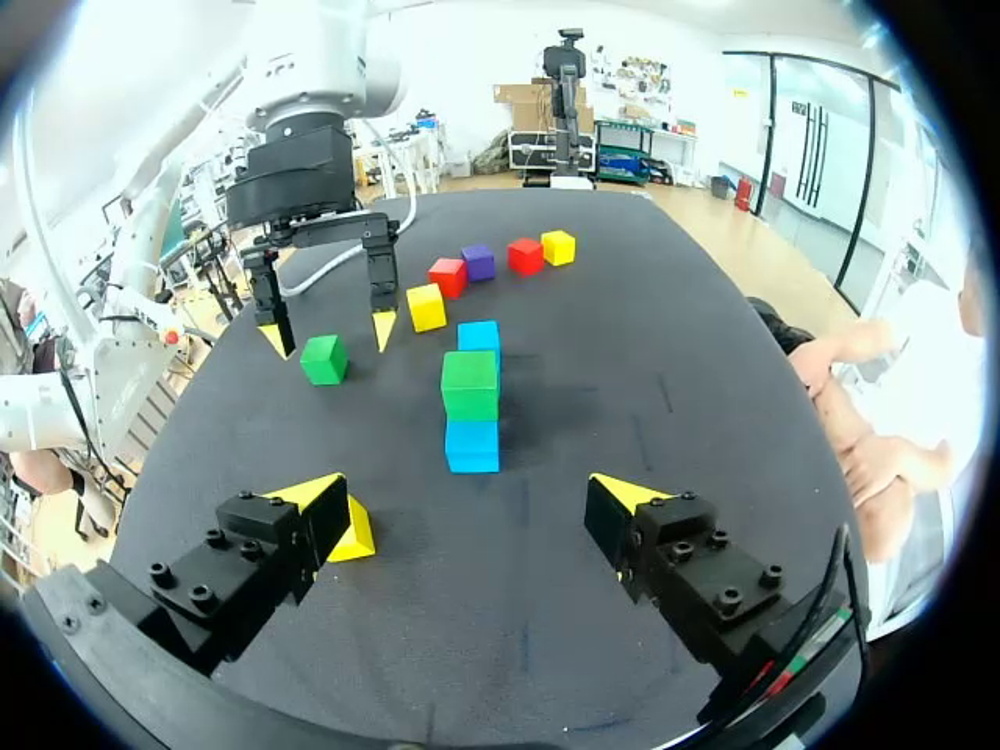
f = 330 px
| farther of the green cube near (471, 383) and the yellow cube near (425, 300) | the yellow cube |
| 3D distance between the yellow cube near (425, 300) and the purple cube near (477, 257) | 8.9cm |
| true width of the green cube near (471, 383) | 3.0cm |
